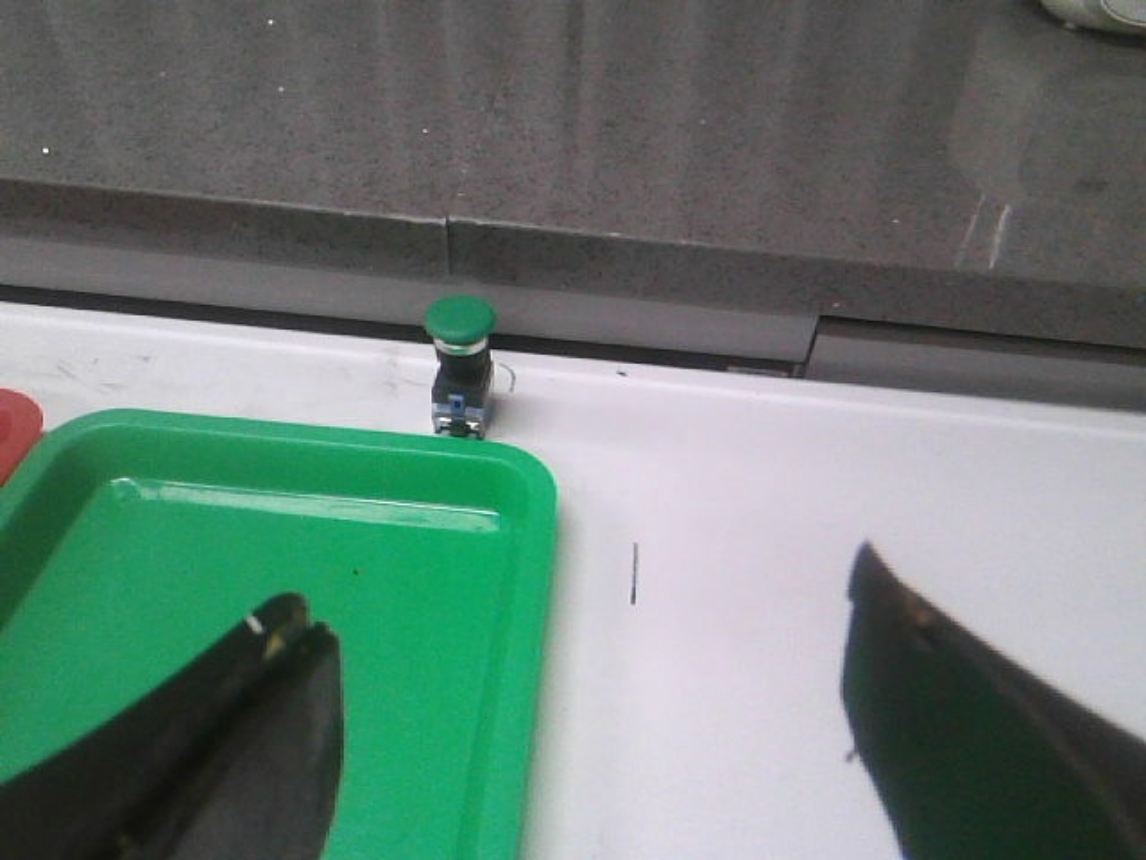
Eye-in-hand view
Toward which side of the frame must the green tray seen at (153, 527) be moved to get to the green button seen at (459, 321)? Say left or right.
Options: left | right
right

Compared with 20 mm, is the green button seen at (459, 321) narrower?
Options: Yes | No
No

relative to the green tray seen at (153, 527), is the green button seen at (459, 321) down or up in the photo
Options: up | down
up

